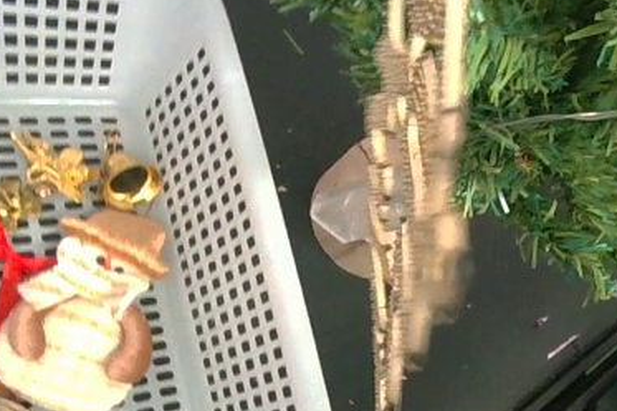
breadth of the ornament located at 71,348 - 73 millimetres
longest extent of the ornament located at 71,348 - 125 millimetres
